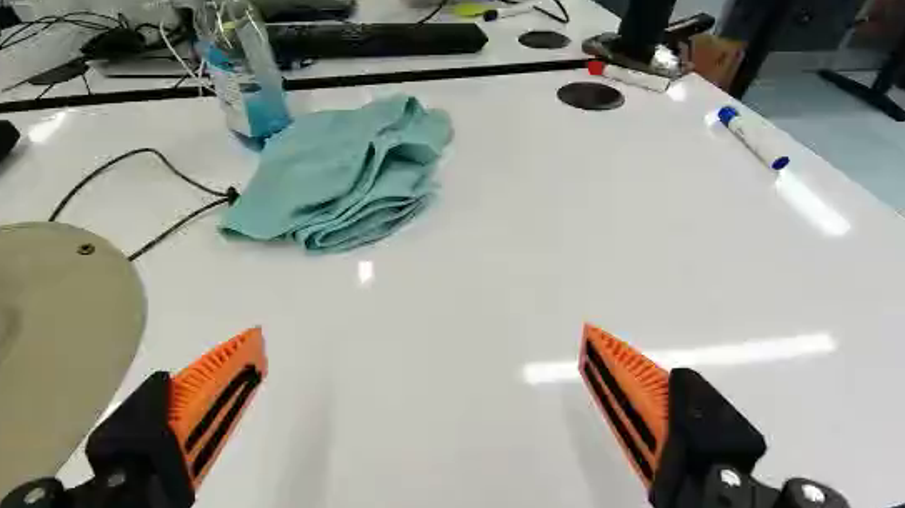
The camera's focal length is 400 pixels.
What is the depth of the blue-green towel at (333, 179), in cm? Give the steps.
Physical size ≈ 20.1 cm
Edge pixels: (233, 201), (440, 157)
Size in the image = √((440 − 233)² + (201 − 157)²) = 212 px
Distance = focal length × physical size ÷ size in the image = 400 × 20.1 ÷ 212 = 37.9 cm
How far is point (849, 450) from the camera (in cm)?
22.1
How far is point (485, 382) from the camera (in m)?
0.258
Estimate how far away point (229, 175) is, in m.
0.436
